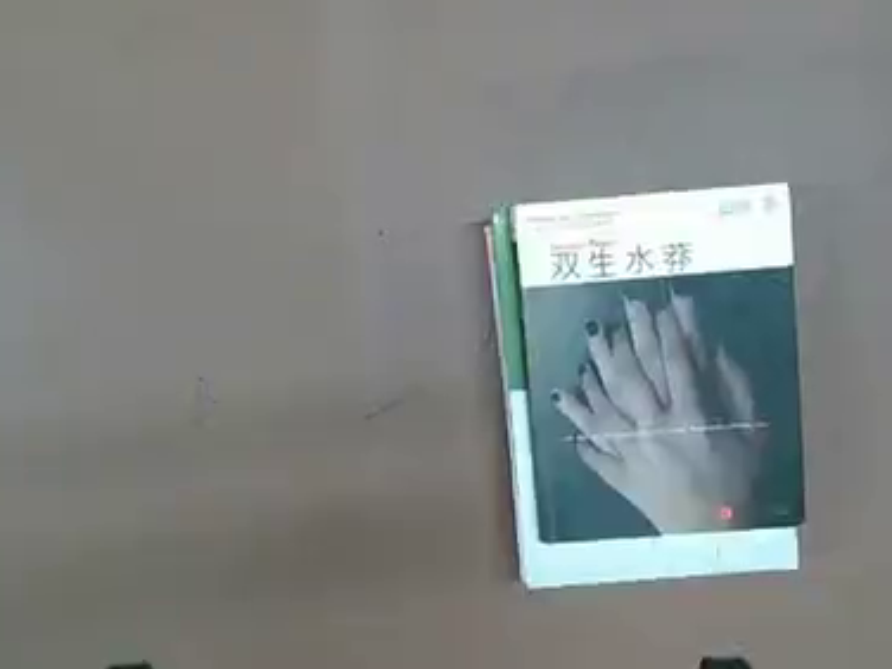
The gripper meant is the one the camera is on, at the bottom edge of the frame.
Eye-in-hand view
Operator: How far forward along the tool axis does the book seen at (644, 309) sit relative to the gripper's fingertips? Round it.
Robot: 41 centimetres.
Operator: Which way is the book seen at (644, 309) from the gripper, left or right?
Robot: Right.
